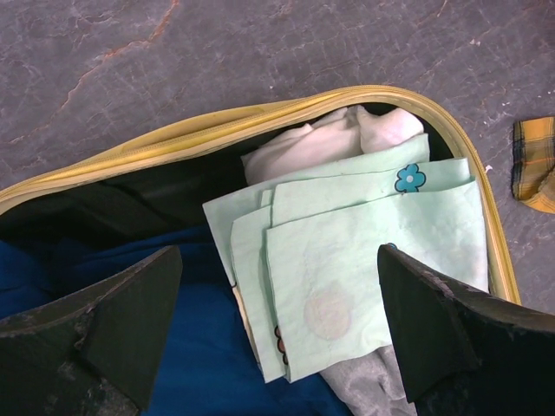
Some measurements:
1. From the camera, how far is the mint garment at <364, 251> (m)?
It's 0.256 m away.
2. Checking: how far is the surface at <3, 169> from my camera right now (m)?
It's about 0.318 m away.
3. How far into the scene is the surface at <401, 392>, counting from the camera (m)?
It's 0.293 m away.
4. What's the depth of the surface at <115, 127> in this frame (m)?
That's 0.331 m.
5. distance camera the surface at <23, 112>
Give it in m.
It's 0.320 m away.
